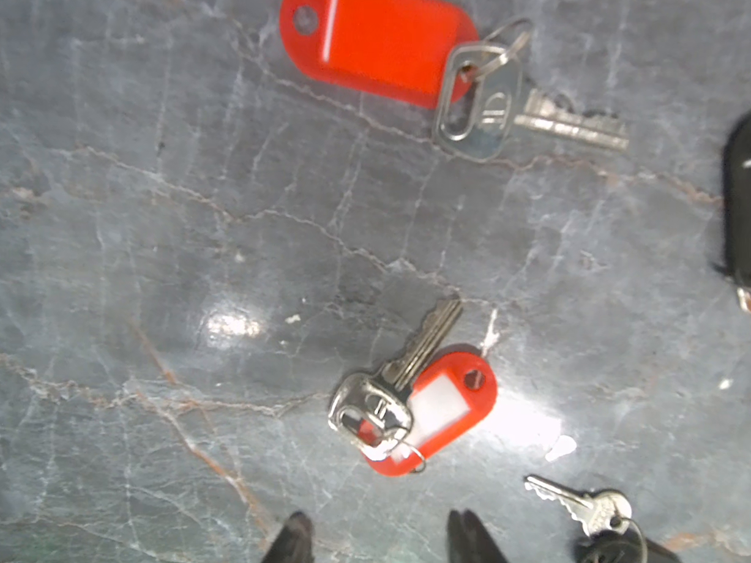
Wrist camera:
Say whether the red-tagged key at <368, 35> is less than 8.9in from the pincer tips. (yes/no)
yes

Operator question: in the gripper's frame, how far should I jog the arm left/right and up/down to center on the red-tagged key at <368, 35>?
left 0.1in, up 3.8in

